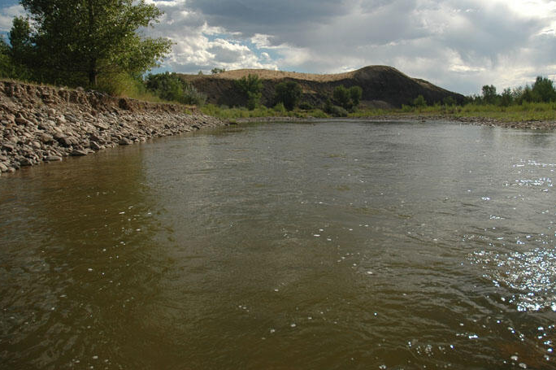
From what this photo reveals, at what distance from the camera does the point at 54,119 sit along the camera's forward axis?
44.4 feet

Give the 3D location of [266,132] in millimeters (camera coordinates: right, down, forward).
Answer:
(-873, -3940, 26152)

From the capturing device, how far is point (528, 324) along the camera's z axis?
268 cm

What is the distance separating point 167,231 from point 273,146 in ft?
36.7

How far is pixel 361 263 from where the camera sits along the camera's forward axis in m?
3.75

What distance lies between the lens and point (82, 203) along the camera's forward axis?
6.19 meters

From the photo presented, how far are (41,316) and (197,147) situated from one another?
1277 cm

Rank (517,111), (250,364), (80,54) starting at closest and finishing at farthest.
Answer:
(250,364), (80,54), (517,111)

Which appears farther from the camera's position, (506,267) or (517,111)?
(517,111)

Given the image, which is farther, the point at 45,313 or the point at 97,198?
the point at 97,198

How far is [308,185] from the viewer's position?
762 centimetres

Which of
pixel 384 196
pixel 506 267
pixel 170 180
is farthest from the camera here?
pixel 170 180

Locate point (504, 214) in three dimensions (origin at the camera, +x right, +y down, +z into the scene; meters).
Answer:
(3.47, 0.45, 5.34)

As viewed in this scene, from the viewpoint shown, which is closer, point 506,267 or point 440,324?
point 440,324

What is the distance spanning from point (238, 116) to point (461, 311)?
50.0 m

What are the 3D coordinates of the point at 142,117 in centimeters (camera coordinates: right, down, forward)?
(-850, -424, 2211)

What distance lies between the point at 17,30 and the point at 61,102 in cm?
1124

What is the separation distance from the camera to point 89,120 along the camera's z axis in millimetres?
16135

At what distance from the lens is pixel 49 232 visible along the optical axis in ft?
15.6

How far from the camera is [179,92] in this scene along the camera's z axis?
39697 mm

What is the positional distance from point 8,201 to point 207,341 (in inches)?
228

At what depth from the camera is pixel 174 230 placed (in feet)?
15.9

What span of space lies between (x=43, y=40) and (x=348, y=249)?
23.4m
